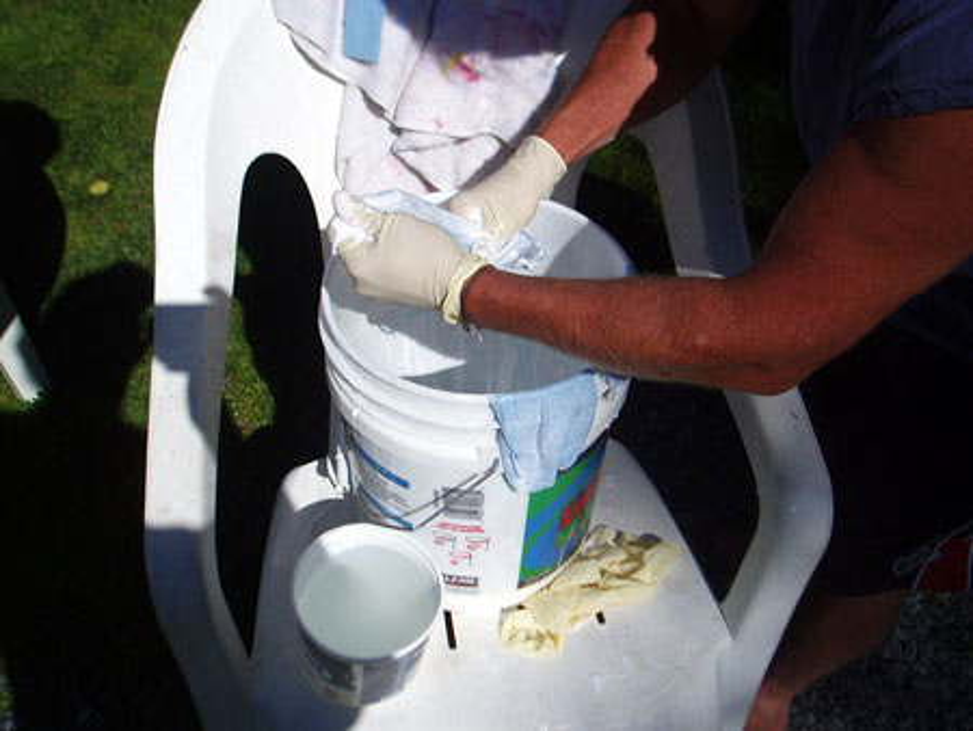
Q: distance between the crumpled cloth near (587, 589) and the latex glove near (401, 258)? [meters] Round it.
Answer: About 0.4 m.
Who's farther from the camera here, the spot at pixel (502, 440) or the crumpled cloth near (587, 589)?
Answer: The crumpled cloth near (587, 589) sits farther back.
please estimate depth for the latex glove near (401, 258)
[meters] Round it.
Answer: That's 1.2 m.
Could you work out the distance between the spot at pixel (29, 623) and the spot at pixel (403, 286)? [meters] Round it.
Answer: Looks like 0.7 m.
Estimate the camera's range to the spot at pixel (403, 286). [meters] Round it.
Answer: That's 1.2 m.
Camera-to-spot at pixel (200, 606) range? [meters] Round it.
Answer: That's 1.2 m.
